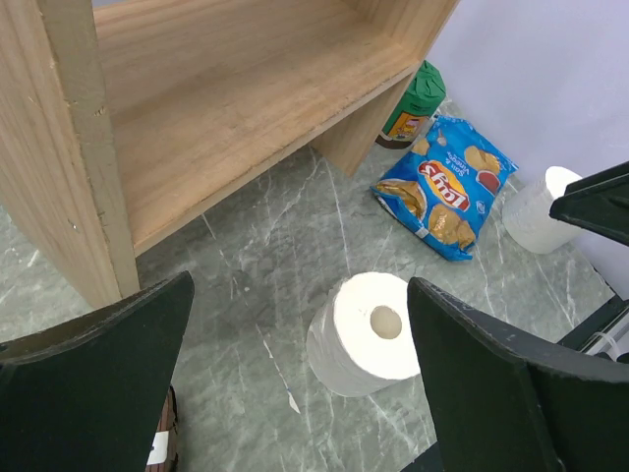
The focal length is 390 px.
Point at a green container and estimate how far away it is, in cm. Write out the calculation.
Pixel: (425, 93)
Edges: (391, 148), (438, 72)
Apparent span = √((438 − 391)² + (148 − 72)²) = 89 px
Real span ≈ 14.2 cm
Distance from the camera = focal length × real span ÷ apparent span = 390 × 14.2 ÷ 89 = 62.2 cm
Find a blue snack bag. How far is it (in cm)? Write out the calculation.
Pixel: (442, 187)
Edges: (410, 151), (486, 218)
Apparent span = √((486 − 410)² + (218 − 151)²) = 101 px
Real span ≈ 16.6 cm
Distance from the camera = focal length × real span ÷ apparent span = 390 × 16.6 ÷ 101 = 64.1 cm
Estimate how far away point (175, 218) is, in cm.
24.2
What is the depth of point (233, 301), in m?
0.450
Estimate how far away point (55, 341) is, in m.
0.081
